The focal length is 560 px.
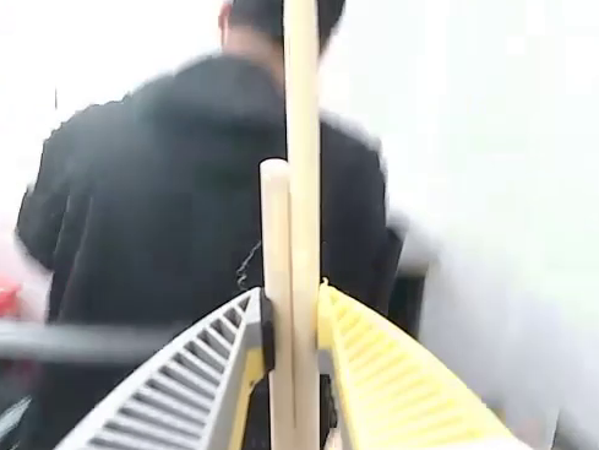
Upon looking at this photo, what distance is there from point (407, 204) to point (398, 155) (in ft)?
0.478

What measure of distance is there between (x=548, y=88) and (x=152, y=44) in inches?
54.12

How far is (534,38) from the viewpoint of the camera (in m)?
1.236

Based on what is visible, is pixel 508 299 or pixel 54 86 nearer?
pixel 508 299

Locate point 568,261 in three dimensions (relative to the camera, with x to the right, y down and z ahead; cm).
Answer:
(56.1, 7.6, 115.2)

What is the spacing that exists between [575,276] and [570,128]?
0.306 metres

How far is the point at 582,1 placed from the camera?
109.5 cm

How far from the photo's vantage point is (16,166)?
2.159m

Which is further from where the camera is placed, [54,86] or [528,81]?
[54,86]

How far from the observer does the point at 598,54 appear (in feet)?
3.476

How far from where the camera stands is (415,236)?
5.336ft

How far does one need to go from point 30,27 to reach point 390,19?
138.8cm

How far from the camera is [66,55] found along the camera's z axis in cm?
210.5

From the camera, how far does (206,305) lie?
2.151ft

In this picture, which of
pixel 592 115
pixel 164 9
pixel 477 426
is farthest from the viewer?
pixel 164 9

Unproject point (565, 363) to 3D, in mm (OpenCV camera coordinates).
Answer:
(561, 292, 1176)

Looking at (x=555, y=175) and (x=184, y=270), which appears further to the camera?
(x=555, y=175)

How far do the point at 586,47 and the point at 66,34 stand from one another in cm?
179.3

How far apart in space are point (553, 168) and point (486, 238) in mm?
298

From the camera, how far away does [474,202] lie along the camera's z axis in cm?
148.1

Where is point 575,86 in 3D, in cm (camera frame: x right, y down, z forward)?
(56.6, -28.4, 112.3)

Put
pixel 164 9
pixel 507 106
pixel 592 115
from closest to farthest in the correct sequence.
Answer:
pixel 592 115 → pixel 507 106 → pixel 164 9

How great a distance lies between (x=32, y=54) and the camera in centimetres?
212.6
